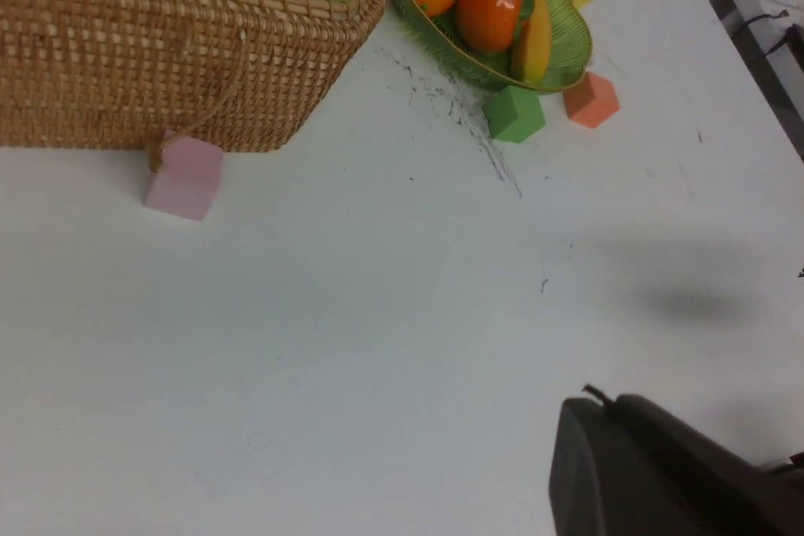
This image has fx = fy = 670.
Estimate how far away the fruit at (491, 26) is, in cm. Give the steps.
Actual size ≈ 5.3 cm
Edges: (457, 26), (515, 26)
Size in the image = 515 − 457 = 58 px
Depth = focal length × actual size / size in the image = 670 × 5.3 / 58 = 61.2 cm
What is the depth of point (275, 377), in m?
0.403
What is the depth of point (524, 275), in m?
0.561
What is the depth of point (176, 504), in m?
0.341
